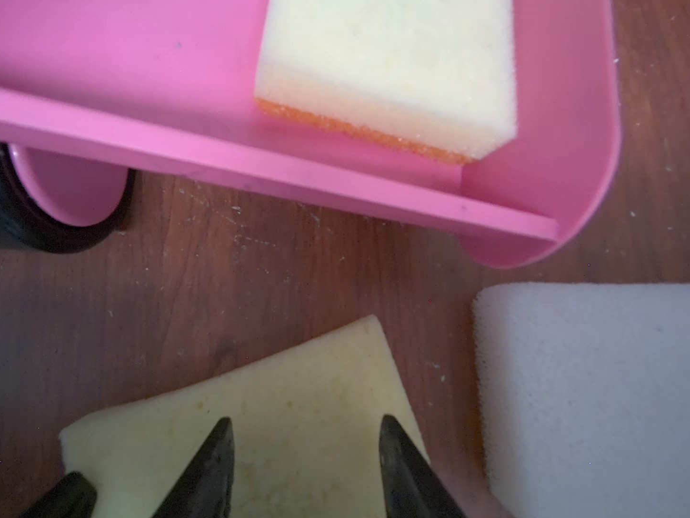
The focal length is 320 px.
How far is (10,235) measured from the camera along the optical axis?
8.2 cm

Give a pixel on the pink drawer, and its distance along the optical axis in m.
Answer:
[66, 47], 0.074 m

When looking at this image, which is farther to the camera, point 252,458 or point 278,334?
point 278,334

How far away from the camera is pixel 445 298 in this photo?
0.438 feet

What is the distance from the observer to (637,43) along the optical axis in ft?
0.522

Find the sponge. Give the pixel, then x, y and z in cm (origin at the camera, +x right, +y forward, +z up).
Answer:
[386, 57], at (1.0, 8.5, 4.9)

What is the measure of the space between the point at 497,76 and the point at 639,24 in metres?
0.123

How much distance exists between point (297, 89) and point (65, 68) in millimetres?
60

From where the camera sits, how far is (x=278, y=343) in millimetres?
126

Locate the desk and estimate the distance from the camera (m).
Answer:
(214, 280), 0.129 m

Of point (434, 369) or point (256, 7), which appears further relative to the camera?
point (434, 369)

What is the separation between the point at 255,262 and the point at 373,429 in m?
0.073

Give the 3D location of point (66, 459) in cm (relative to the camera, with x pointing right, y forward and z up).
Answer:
(-9.7, 10.2, -6.5)

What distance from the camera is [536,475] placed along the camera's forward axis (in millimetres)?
103

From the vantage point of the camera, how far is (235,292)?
0.128 meters

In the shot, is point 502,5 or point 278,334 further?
point 278,334

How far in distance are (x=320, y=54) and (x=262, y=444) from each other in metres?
0.111

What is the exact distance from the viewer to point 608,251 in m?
0.142

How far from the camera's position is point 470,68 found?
9.2 centimetres

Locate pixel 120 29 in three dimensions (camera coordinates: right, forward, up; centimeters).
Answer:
(-6.1, 7.9, 5.8)
